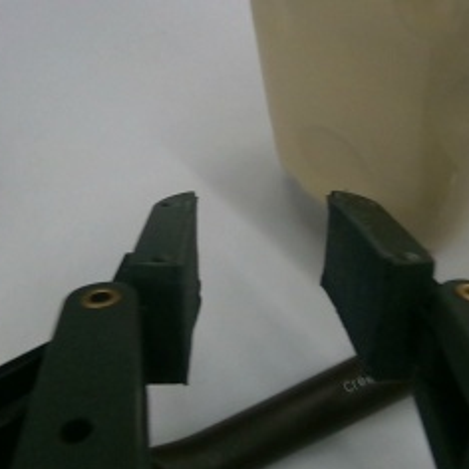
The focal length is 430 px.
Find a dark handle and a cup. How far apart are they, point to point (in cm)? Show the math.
Dark handle: pixel (279, 418), depth ≈ 13.6 cm
Cup: pixel (408, 98), depth ≈ 10.2 cm
Gap across the image ≈ 9.4 cm
Depth gap = 13.6 - 10.2 = 3.4 cm
Distance = sqrt(gap across the image^2 + depth gap^2) = sqrt(9.4^2 + 3.4^2) = 10.0 cm
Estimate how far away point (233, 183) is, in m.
0.203
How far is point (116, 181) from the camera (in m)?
0.218
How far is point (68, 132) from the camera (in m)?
0.244
